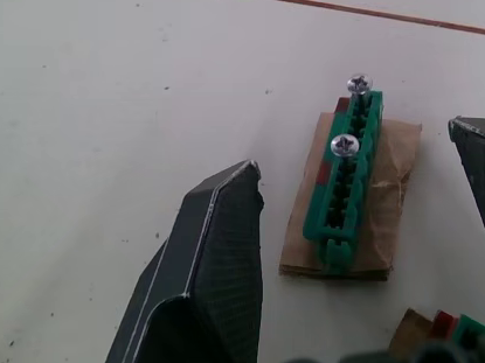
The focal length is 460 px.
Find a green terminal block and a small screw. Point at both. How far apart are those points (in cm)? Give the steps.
Green terminal block: at (334, 215), depth ≈ 9.2 cm
Small screw: at (345, 145), depth ≈ 10.1 cm
Gap across the image ≈ 1.4 cm
Depth gap = 10.1 - 9.2 = 0.9 cm
Straight-line distance = √(gap across the image² + depth gap²) = √(1.4² + 0.9²) = 1.7 cm
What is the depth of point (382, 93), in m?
0.115
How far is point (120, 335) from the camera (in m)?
0.061
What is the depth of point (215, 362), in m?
0.070
